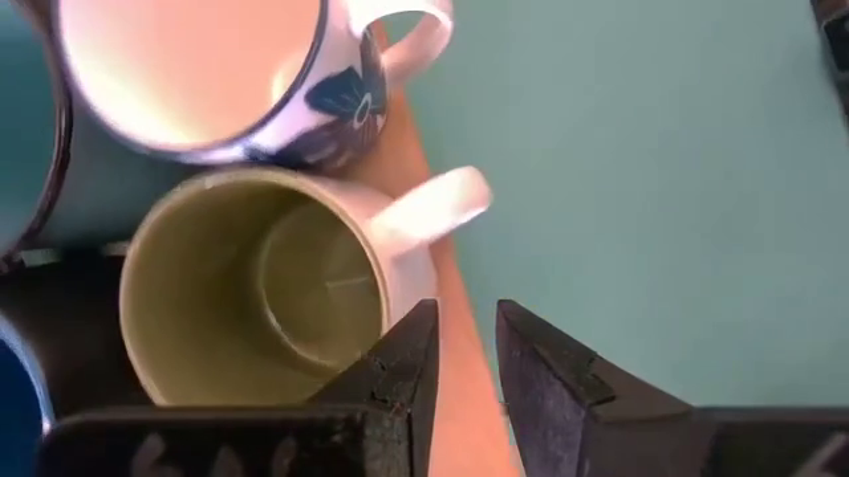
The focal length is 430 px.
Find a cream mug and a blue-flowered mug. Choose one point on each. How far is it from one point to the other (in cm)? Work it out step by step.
Cream mug: pixel (279, 265), depth ≈ 20.1 cm
Blue-flowered mug: pixel (178, 90), depth ≈ 12.9 cm
Gap in the image plane ≈ 5.7 cm
Depth gap = 20.1 − 12.9 = 7.2 cm
Total distance = √(gap in the image plane² + depth gap²) = √(5.7² + 7.2²) = 9.2 cm
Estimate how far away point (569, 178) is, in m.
0.342
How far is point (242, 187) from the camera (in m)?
0.149
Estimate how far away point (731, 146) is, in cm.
32.2
